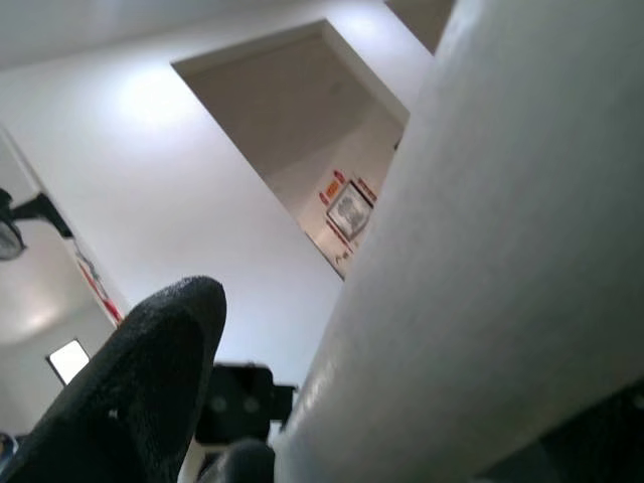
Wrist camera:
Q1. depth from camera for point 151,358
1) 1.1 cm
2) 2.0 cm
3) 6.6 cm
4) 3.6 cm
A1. 3

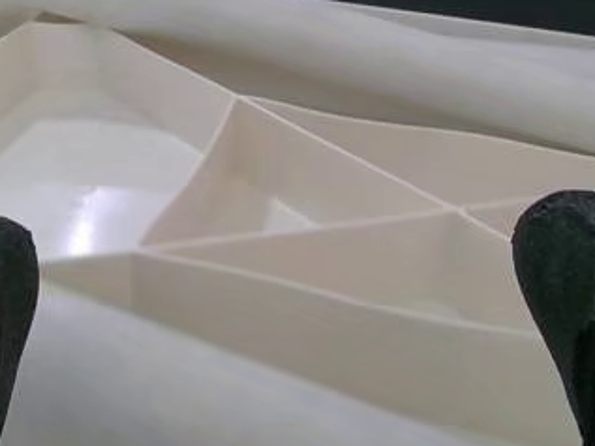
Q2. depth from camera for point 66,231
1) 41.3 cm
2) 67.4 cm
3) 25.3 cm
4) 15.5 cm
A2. 3

